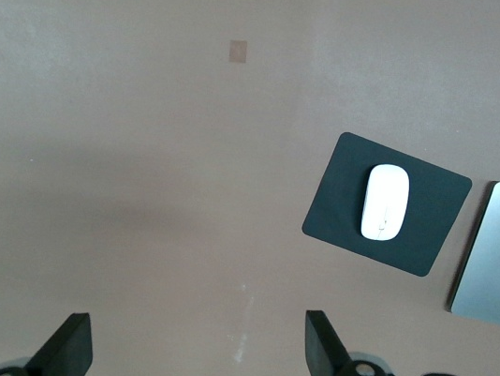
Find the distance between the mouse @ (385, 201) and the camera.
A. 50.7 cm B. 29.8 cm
A.
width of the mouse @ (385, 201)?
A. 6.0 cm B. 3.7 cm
A.
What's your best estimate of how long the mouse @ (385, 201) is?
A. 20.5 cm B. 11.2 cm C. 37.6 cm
B.
